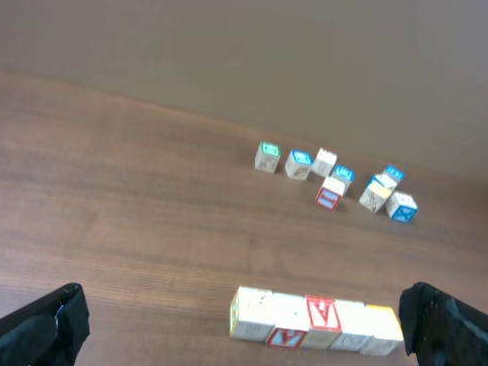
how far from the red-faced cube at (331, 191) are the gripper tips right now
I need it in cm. 37.8 cm
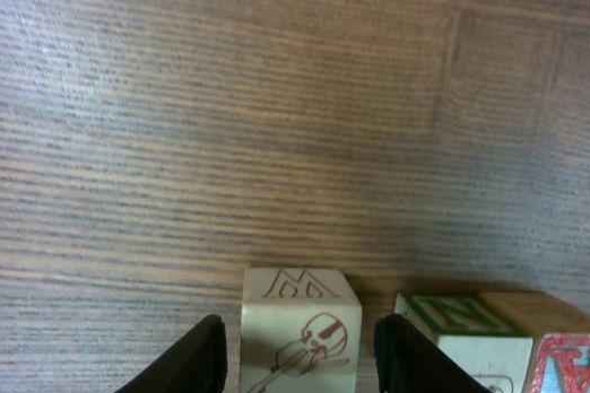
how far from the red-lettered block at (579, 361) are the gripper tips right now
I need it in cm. 7.9 cm
